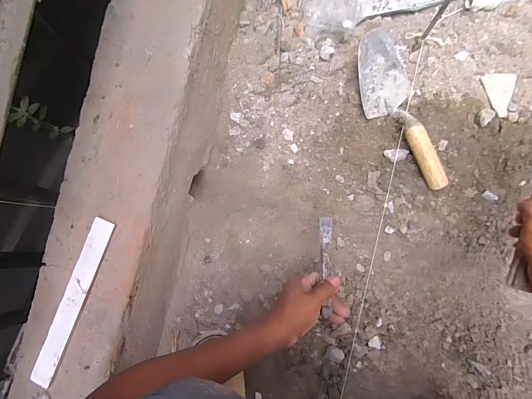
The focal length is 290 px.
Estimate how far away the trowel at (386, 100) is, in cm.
49.5
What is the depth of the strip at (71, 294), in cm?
40.7
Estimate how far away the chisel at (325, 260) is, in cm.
45.1
